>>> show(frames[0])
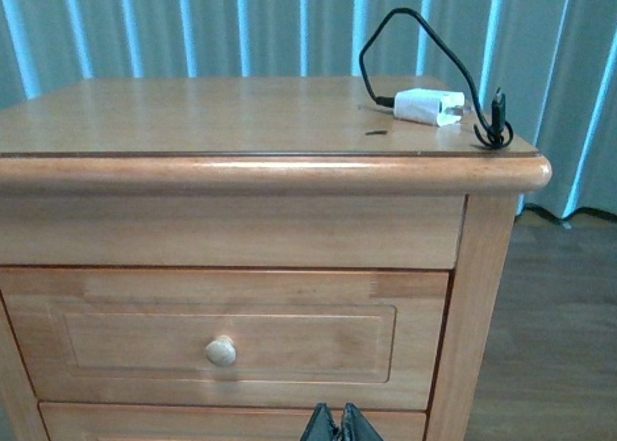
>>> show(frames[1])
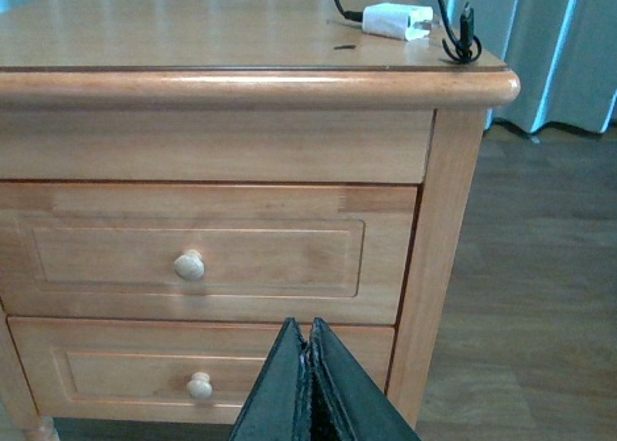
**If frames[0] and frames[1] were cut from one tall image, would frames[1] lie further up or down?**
down

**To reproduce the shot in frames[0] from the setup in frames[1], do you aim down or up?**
up

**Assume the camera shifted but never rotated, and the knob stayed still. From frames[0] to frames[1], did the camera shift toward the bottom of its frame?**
yes

